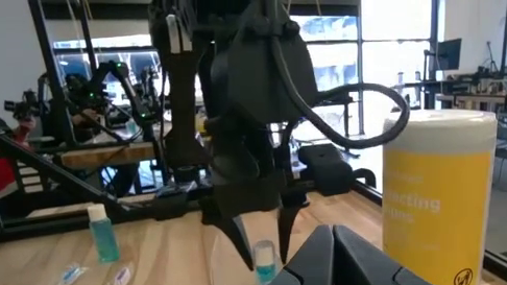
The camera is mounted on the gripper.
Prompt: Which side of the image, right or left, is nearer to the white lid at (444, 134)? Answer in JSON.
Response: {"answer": "right"}

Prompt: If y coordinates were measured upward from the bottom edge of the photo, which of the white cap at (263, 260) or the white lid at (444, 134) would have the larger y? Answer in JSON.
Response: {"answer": "the white lid"}

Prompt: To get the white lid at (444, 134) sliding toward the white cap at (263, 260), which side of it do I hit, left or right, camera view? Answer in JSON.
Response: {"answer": "right"}

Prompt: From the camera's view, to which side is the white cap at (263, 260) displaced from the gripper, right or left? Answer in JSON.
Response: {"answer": "left"}

